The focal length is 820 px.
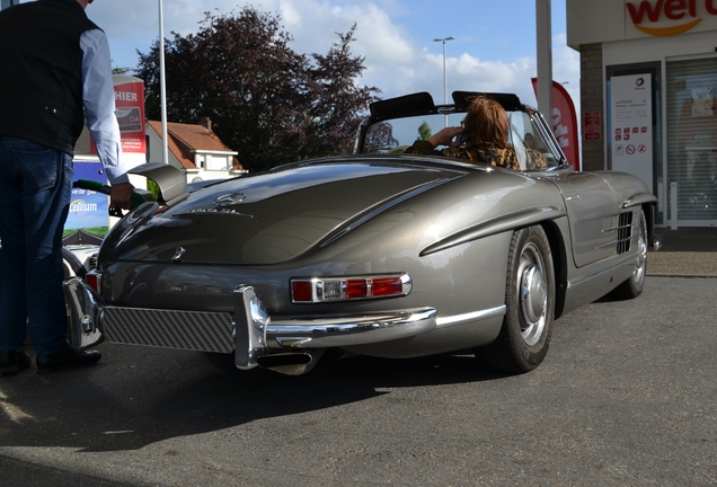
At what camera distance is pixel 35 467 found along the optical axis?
2.67 m

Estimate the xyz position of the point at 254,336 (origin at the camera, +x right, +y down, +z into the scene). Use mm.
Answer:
(-358, 319, 2824)

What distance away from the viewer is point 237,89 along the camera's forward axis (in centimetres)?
4462

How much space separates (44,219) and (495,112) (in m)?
2.31

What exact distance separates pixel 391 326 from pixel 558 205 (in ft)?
4.39

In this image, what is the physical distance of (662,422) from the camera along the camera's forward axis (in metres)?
2.94

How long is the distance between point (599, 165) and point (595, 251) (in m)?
9.24

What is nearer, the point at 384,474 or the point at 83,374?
the point at 384,474

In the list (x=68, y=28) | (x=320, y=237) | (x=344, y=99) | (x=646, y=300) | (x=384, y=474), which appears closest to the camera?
(x=384, y=474)

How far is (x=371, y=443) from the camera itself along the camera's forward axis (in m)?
2.81

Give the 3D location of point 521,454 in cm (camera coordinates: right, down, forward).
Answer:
(52, 68, 264)

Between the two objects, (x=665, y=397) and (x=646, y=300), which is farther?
(x=646, y=300)

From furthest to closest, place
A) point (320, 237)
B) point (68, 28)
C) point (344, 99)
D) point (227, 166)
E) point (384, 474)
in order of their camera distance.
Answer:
point (227, 166) → point (344, 99) → point (68, 28) → point (320, 237) → point (384, 474)

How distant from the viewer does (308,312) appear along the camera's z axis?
9.52 feet

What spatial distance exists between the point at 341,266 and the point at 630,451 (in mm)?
1136

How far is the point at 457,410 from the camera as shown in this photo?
314cm

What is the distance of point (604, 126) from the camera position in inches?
510

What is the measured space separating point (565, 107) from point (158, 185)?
8247 millimetres

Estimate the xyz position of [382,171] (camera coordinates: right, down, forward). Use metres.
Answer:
(0.11, -0.32, 3.63)

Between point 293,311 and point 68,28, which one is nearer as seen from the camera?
point 293,311

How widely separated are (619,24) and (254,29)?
33.7 meters

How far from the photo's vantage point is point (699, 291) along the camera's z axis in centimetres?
606

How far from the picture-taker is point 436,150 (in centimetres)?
462
